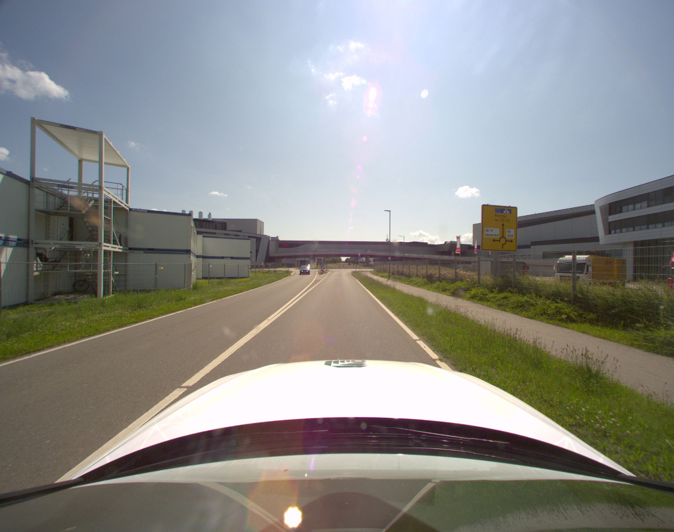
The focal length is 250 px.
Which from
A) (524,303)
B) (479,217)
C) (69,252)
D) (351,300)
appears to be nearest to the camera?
(524,303)

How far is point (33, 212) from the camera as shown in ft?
37.7

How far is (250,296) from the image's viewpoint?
41.2 feet

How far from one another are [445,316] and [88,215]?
56.9 feet

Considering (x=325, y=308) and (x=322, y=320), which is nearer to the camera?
(x=322, y=320)

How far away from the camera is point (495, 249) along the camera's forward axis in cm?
1273

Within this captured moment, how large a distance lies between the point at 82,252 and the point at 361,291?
15984 mm

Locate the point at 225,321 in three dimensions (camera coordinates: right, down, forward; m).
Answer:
(-3.23, 1.56, 6.99)

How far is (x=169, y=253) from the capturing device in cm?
1803

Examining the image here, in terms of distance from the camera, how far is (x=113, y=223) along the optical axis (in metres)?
16.7

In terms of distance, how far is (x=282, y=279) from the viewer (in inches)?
1070

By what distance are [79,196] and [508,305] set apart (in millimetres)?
20780

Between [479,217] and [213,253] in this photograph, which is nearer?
[479,217]

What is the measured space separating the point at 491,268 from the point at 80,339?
13886 mm

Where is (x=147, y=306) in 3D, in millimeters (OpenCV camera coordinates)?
(-6601, 1406, 8565)

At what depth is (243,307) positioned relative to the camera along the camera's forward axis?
9.36m

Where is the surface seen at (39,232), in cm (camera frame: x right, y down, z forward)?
(-1458, -154, 1215)

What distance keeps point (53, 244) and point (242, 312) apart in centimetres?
1294

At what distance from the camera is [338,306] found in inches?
358

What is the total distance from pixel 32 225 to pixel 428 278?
22.2 meters

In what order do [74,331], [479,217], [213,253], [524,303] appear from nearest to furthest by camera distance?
[74,331] → [524,303] → [479,217] → [213,253]

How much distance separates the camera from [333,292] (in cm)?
1410

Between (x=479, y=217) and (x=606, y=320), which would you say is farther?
(x=479, y=217)
